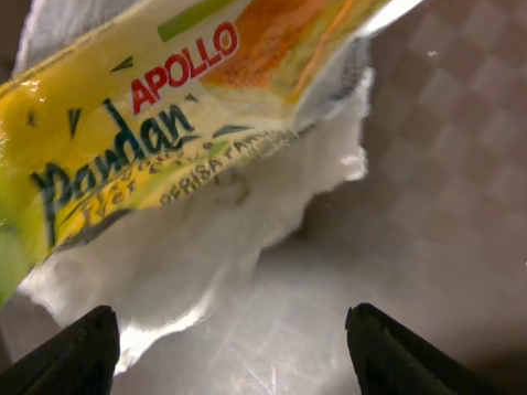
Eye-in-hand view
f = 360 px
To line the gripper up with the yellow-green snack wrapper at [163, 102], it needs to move 0.6 in to the left.
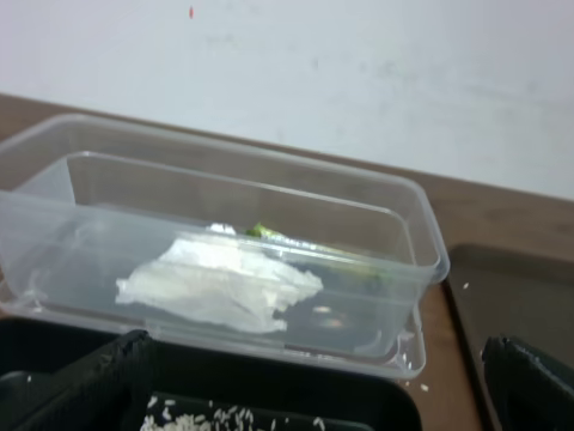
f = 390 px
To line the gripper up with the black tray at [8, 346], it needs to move 7.5 in to the left.
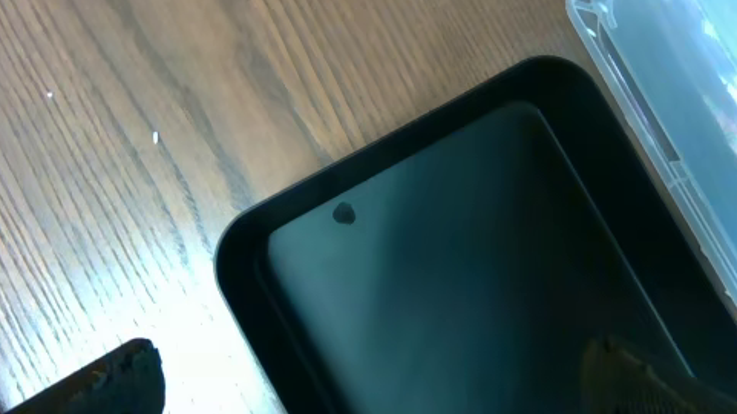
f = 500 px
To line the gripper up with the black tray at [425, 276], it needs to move 1.1 in to the right.
